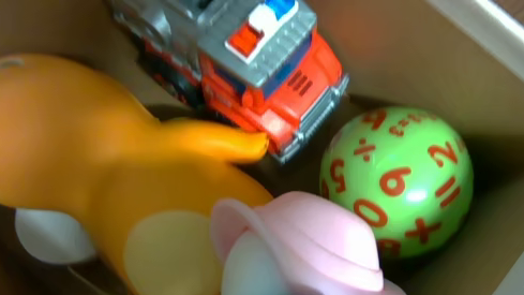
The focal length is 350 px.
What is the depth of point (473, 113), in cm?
13.4
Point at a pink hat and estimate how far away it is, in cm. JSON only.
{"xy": [318, 239], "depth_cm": 10.7}
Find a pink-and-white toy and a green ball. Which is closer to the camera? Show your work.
Pink-and-white toy: pixel (295, 245), depth ≈ 10.2 cm
Green ball: pixel (395, 167), depth ≈ 13.0 cm
Compare the depths: 10.2 < 13.0
Closer: pink-and-white toy
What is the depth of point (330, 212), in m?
0.113
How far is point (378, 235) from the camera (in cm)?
13.9
